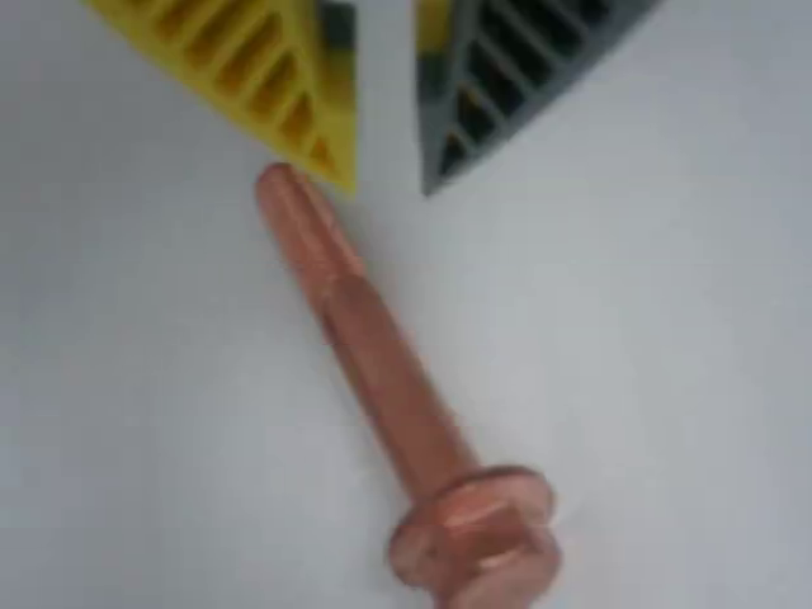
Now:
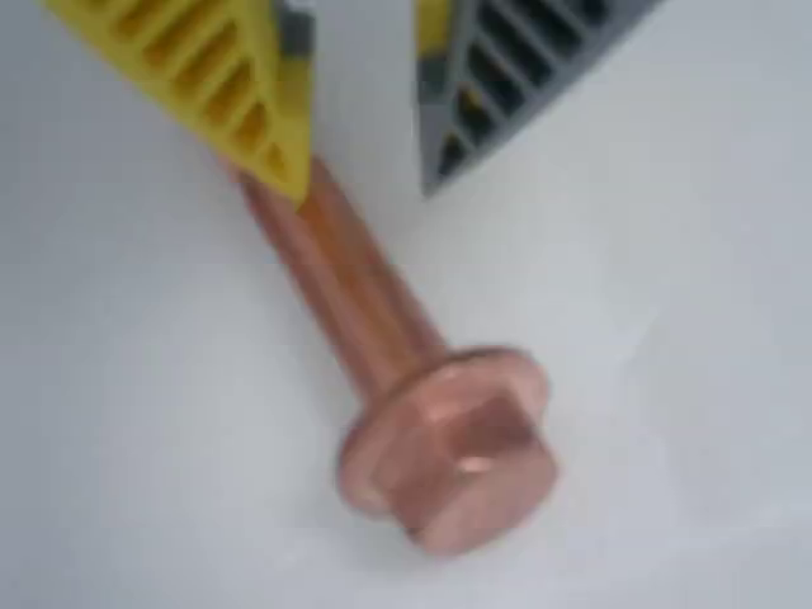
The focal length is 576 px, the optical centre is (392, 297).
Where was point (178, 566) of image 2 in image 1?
[174, 467]
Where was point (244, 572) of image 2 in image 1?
[229, 479]
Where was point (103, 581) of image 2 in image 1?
[106, 475]
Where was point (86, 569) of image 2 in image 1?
[94, 462]
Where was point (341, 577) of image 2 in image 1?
[311, 493]
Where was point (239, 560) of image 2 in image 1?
[227, 467]
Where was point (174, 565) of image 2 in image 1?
[171, 466]
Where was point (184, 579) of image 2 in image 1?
[177, 480]
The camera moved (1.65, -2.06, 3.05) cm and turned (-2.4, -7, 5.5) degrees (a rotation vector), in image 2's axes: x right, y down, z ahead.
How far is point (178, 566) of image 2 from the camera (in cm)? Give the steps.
In image 1: (174, 467)
Lens distortion: small
Corrected for the turn = (174, 467) rotated by (2.4, 7, -5.5) degrees = (268, 451)
Parallax in y = 451 - 566 = -115 px
Pixels from centre = 451 - 297 = 154 px
Depth = (focal length × move down - pixels from centre × move ahead) / parallax = (576 × (-2.06) - 154 × 3.05) / (-115) = (-1186.56 - 469.7) / (-115) = -1656.26 / (-115) = 14.4 cm
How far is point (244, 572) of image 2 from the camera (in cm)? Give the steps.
In image 1: (229, 479)
Lens distortion: small
Corrected for the turn = (229, 479) rotated by (2.4, 7, -5.5) degrees = (320, 460)
Parallax in y = 460 - 572 = -112 px
Pixels from centre = 460 - 297 = 163 px
Depth = (focal length × move down - pixels from centre × move ahead) / parallax = (576 × (-2.06) - 163 × 3.05) / (-112) = (-1186.56 - 497.15) / (-112) = -1683.71 / (-112) = 15.0 cm
